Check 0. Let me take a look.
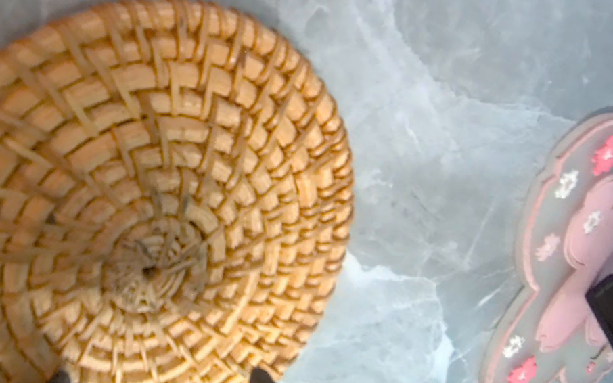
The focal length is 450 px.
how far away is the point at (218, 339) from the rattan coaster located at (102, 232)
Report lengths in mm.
42 millimeters
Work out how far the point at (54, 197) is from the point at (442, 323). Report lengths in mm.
149 millimeters
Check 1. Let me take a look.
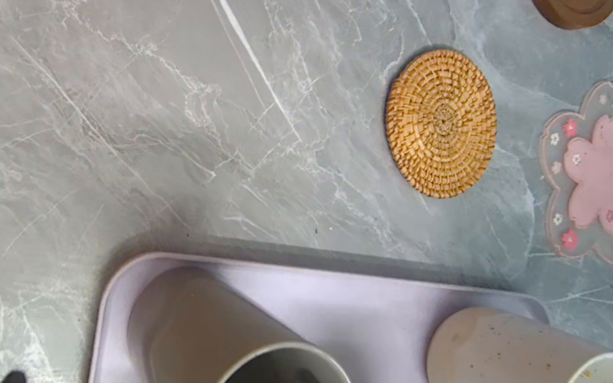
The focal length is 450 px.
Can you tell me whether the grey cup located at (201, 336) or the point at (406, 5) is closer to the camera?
The grey cup located at (201, 336)
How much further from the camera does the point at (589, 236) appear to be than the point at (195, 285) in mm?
240 millimeters
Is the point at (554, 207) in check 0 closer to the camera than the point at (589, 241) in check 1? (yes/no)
Yes
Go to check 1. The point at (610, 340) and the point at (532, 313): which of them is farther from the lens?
The point at (610, 340)
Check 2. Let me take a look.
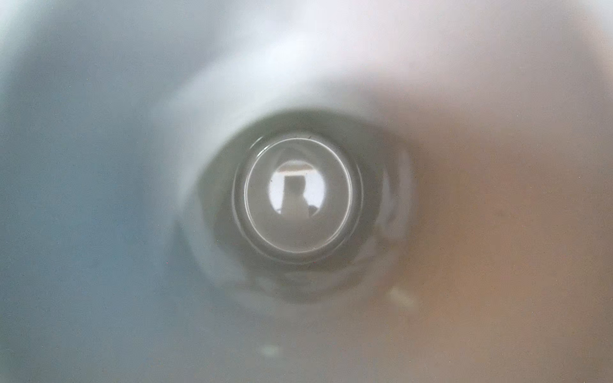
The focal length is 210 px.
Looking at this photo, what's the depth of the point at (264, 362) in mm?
59 millimeters
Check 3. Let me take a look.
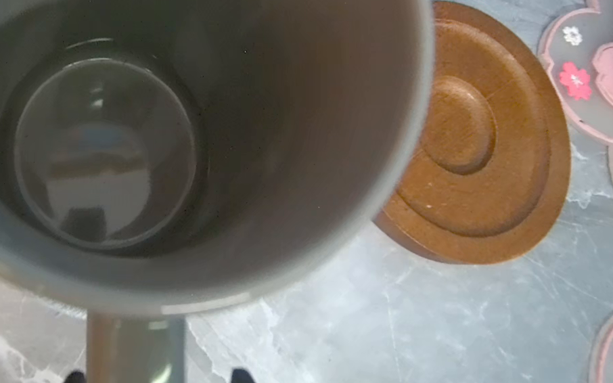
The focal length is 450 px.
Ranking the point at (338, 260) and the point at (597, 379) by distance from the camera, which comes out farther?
The point at (597, 379)
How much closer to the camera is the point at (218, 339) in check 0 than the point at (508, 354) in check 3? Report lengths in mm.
120 millimeters
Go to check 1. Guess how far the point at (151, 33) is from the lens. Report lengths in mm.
266 millimeters
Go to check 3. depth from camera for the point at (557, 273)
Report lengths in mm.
249 millimeters
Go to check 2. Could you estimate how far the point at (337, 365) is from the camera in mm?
79 millimeters
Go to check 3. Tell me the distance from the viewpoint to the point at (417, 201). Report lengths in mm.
210 millimeters
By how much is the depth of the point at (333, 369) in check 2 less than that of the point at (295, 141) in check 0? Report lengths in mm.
27 millimeters
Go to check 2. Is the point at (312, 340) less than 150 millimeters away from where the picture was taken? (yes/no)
Yes
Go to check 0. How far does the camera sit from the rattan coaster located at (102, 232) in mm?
82 millimeters
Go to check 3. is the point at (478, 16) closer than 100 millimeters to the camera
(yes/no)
No
